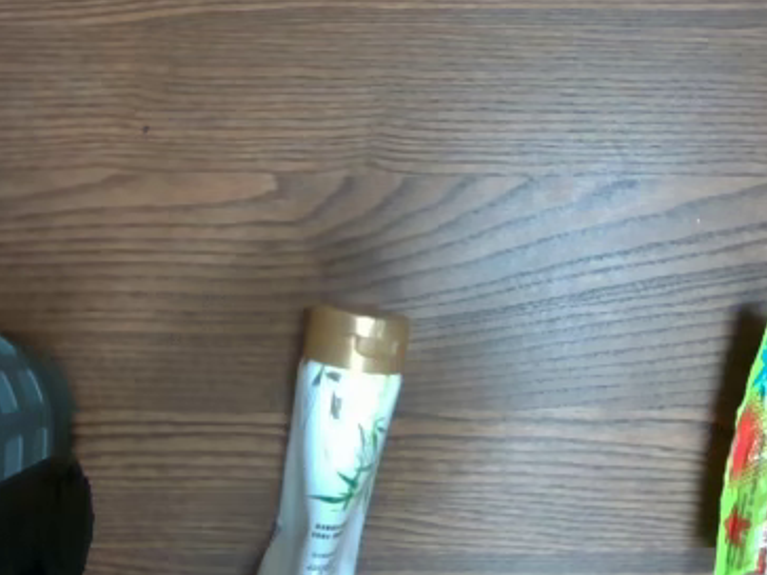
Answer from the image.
Compared with 0.015 meters, is the gold cap at <357, 340> narrower? Return a boolean.
Answer: false
what move in the camera's directions, left/right, up/down and forward/back, gets the white tube at <346, 392> to where the gold cap at <357, 340> is? In meters, please. No need to be exact.
Answer: right 0.00 meters, up 0.02 meters, forward 0.00 meters
